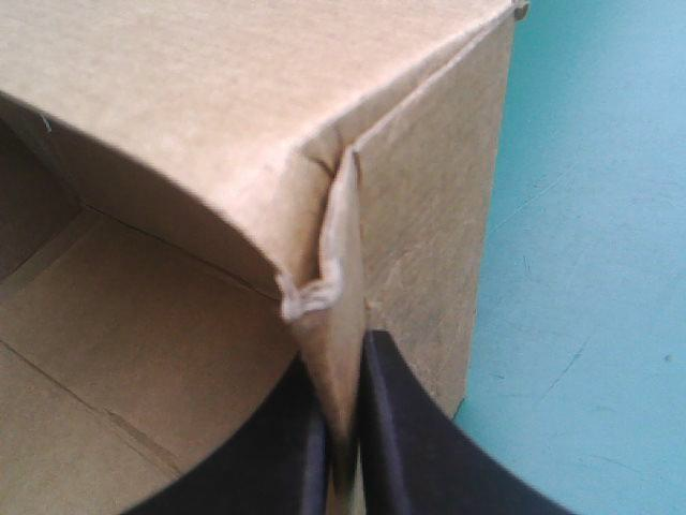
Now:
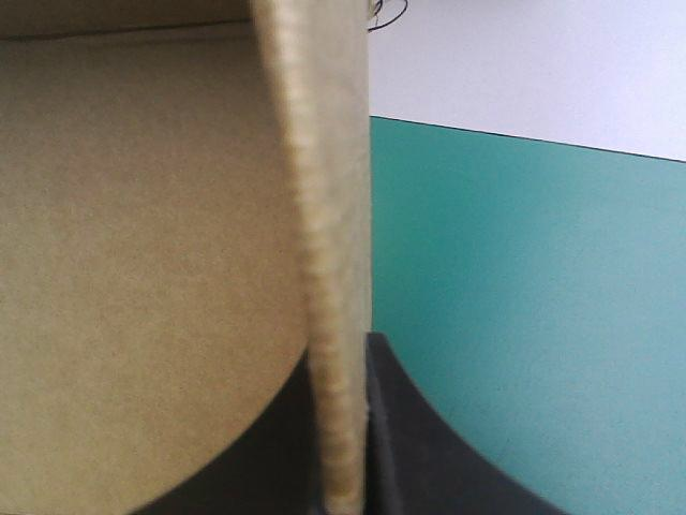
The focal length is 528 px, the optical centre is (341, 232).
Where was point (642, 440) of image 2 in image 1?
[600, 92]
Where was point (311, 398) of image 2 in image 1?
on the gripper
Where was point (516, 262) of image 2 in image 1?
out of view
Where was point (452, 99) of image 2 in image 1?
out of view
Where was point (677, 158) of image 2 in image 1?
out of view
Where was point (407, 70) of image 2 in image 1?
out of view
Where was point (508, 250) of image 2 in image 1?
out of view
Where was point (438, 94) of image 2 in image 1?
out of view
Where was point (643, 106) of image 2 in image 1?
out of view
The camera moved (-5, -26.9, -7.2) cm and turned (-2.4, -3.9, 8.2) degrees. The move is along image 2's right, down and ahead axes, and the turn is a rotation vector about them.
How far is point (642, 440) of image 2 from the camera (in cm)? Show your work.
Match in image 1: (600, 92)
Lens distortion: small
Corrected for the turn = (600, 92) rotated by (2.4, 3.9, -8.2) degrees = (624, 22)
Shift in y = 22 - 440 = -418 px
Pixels from centre = 22 - 232 = -210 px
Depth = (focal length * move down - pixels from centre * move ahead) / shift = (528 * (-26.9) - (-210) * (-7.2)) / (-418) = (-14203.2 - 1512) / (-418) = -15715.2 / (-418) = 37.6 cm
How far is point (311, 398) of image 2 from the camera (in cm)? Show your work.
Match in image 1: it moves with the camera, so can't triangulate
Depth by eye ≈ 8.9 cm
